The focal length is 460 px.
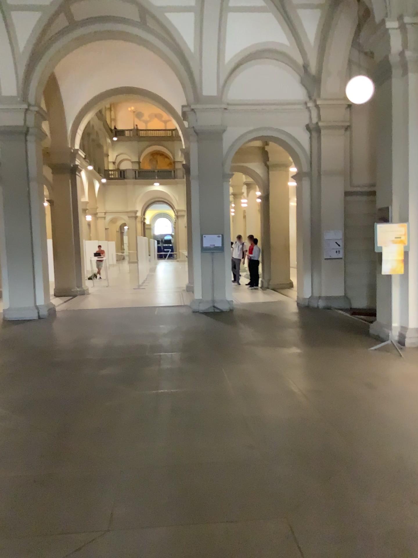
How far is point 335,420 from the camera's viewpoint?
4047mm

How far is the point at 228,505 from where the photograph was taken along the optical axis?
2.81 metres

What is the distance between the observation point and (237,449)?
3.57m

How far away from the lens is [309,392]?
4.81 m

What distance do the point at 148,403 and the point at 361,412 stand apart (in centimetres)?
205

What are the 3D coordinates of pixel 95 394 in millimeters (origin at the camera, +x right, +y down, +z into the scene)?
(-1187, 1285, 4879)

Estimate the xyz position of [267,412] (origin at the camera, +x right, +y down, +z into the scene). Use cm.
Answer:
(56, 130, 432)

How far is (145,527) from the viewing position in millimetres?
2611

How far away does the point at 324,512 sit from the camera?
2713 mm

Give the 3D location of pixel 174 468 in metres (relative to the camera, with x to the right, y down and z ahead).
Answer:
(-0.24, 1.39, 3.28)

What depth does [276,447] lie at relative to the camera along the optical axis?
3582 mm

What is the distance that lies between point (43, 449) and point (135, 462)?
81 cm

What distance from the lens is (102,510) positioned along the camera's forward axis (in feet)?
9.16

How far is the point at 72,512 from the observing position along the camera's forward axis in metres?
2.78
